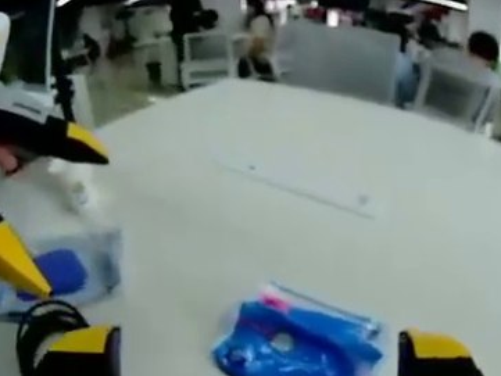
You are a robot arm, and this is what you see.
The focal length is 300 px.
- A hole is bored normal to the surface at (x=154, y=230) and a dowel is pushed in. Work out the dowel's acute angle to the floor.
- 90°
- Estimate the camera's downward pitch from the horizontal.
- 33°
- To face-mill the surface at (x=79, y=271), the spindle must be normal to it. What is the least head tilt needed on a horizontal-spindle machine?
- 87°
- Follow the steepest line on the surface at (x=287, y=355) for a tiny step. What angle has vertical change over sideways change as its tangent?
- 14°
